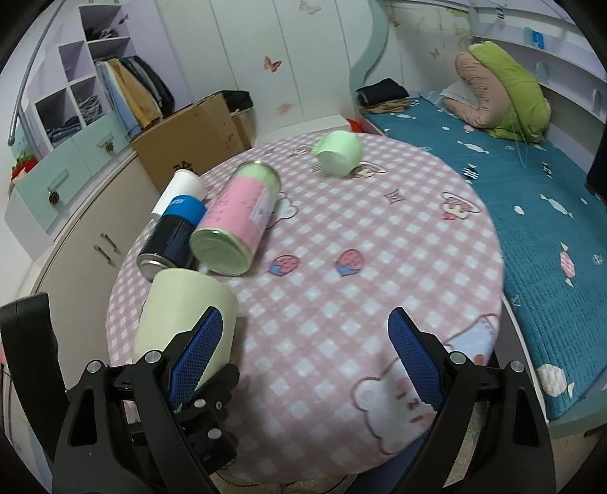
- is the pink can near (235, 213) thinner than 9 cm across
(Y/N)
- Y
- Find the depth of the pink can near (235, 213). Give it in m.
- 0.218 m, roughly.
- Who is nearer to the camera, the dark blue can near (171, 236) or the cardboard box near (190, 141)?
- The dark blue can is nearer the lens.
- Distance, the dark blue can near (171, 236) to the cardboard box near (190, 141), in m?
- Just about 0.889 m.
